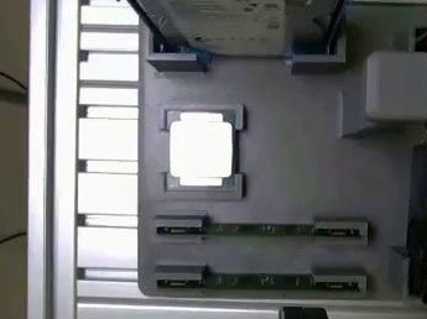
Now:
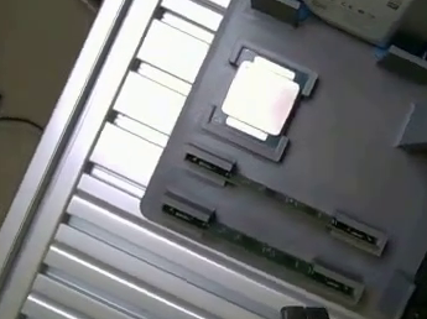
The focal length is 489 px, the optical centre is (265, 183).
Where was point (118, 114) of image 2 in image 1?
[85, 215]
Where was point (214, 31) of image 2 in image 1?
[136, 106]
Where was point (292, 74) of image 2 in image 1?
[220, 116]
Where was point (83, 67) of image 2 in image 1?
[36, 188]
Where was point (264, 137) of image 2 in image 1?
[219, 182]
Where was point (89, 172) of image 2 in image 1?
[82, 277]
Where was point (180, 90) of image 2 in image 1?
[130, 171]
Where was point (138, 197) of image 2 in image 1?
[133, 280]
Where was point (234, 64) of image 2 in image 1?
[165, 129]
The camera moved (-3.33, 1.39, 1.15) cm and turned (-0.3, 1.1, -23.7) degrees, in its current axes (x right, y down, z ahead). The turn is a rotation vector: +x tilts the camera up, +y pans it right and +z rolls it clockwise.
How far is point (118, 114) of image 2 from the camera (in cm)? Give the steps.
In image 1: (85, 215)
Lens distortion: small
Without the rotation = (85, 215) rotated by (0.3, -1.1, 23.7) degrees = (77, 135)
Parallax in x = 77 − 118 = -41 px
Pixels from centre = 77 − 265 = -188 px
Depth = (focal length × move right − pixels from centre × move ahead) ÷ parallax = (489 × (-3.33) − (-188) × 1.15) ÷ (-41) = (-1628.37 − (-216.2)) ÷ (-41) = -1412.17 ÷ (-41) = 34.4 cm
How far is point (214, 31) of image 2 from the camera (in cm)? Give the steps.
In image 1: (136, 106)
Lens distortion: small
Without the rotation = (136, 106) rotated by (0.3, -1.1, 23.7) degrees = (169, 56)
Parallax in x = 169 − 214 = -45 px
Pixels from centre = 169 − 265 = -96 px
Depth = (focal length × move right − pixels from centre × move ahead) ÷ parallax = (489 × (-3.33) − (-96) × 1.15) ÷ (-45) = (-1628.37 − (-110.4)) ÷ (-45) = -1517.97 ÷ (-45) = 33.7 cm
